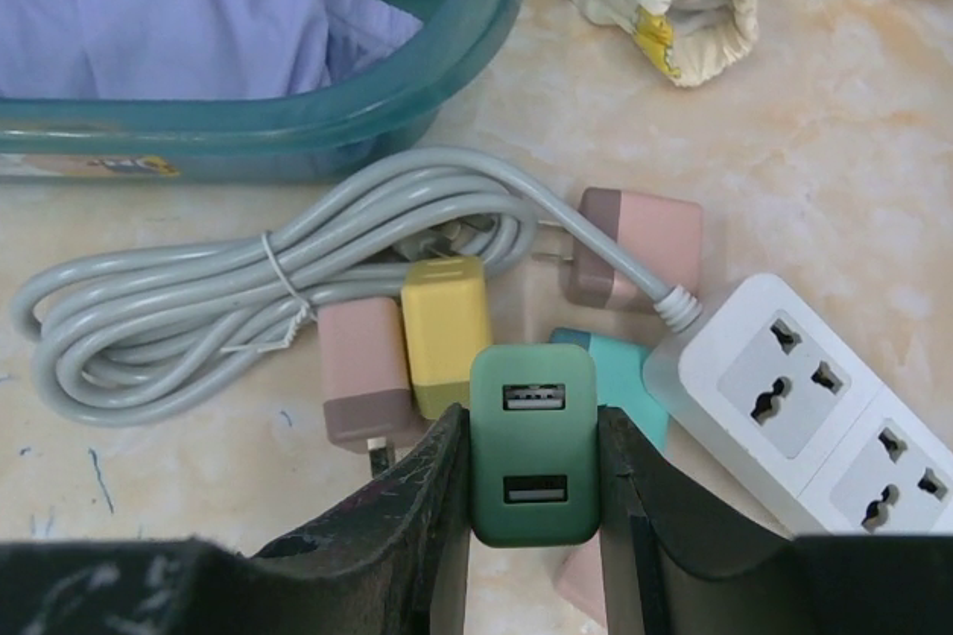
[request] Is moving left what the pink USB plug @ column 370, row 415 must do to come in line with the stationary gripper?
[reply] No.
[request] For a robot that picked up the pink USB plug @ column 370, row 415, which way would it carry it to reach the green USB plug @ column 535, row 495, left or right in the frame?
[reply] Right.
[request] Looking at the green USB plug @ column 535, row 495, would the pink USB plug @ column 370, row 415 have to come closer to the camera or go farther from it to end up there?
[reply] Closer.
